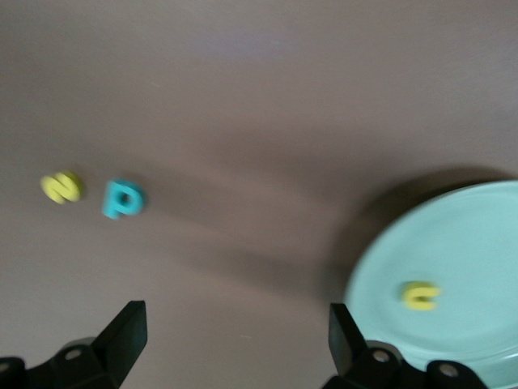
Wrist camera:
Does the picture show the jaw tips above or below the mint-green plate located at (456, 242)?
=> below
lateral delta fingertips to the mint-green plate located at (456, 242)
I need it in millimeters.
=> right: 160 mm
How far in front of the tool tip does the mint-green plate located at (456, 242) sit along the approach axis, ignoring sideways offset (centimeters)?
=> about 7.4 cm
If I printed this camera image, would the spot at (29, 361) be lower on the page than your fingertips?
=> yes
